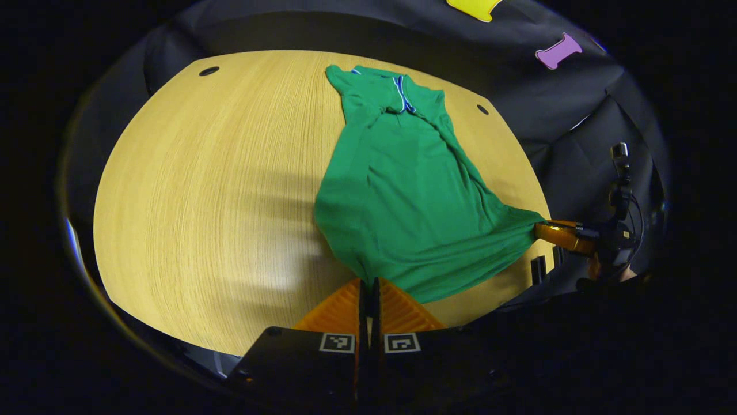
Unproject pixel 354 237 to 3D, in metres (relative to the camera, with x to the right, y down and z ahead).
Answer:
(-0.013, 0.032, 0.188)

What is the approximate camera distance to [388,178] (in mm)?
233

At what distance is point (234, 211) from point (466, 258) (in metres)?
0.295

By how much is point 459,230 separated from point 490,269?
8.5cm

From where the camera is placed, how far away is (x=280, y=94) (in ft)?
0.790

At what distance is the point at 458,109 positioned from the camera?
0.382m

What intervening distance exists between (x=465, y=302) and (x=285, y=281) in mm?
240

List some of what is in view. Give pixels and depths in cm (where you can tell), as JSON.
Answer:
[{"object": "green shirt", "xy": [403, 190], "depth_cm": 23.2}, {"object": "wooden table", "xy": [201, 190]}]

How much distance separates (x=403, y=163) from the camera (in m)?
0.250

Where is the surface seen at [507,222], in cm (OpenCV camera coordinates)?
(24.7, 2.4, 25.7)

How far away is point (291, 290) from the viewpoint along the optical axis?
0.536ft

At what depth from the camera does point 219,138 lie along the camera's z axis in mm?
184

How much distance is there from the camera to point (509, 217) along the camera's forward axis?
0.872ft

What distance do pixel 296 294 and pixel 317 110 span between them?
292 millimetres

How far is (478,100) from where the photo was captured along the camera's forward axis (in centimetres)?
44.9

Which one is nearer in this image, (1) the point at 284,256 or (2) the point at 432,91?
(1) the point at 284,256

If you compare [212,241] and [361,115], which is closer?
[212,241]

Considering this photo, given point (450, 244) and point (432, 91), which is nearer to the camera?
point (450, 244)
